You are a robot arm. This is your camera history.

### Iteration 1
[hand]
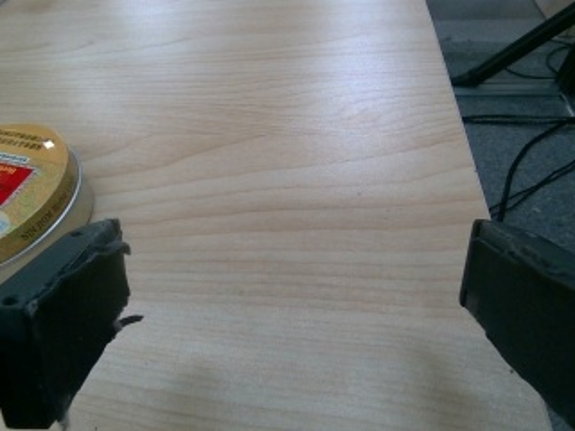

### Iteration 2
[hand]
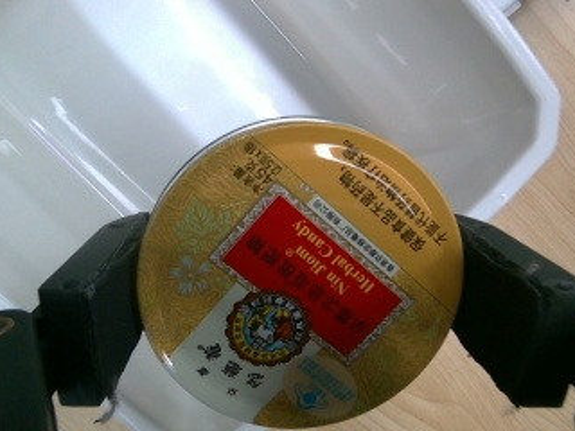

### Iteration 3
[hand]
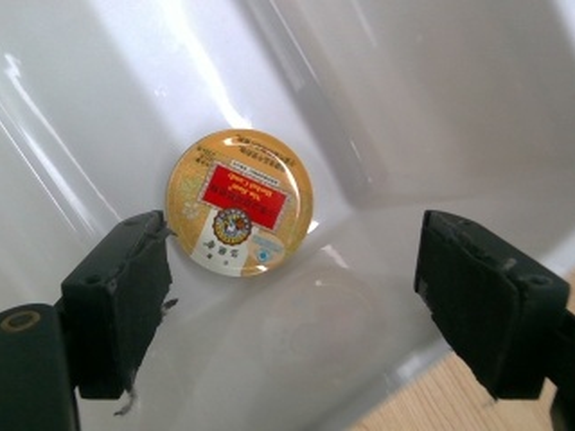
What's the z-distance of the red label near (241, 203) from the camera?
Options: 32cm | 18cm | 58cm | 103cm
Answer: 18cm
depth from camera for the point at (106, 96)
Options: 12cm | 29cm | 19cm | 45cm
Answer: 19cm
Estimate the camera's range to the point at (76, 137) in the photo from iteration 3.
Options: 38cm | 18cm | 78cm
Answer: 18cm
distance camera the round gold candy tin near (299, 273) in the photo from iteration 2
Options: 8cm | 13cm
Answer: 8cm
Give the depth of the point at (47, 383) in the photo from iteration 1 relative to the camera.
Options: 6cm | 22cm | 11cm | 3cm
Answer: 6cm
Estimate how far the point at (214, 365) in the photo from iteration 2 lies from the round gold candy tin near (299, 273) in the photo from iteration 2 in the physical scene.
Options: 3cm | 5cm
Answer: 3cm
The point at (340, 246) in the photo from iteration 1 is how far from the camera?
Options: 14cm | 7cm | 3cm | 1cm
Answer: 14cm
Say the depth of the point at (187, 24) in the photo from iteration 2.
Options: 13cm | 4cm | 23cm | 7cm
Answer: 23cm
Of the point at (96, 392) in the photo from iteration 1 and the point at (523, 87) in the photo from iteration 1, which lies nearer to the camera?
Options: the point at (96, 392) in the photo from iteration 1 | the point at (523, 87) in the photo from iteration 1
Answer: the point at (96, 392) in the photo from iteration 1
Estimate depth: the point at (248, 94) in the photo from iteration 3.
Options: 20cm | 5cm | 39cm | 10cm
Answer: 20cm
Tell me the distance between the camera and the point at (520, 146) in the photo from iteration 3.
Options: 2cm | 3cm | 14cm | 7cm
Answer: 14cm
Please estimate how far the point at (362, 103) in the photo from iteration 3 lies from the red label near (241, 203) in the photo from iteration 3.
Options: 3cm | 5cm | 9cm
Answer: 9cm
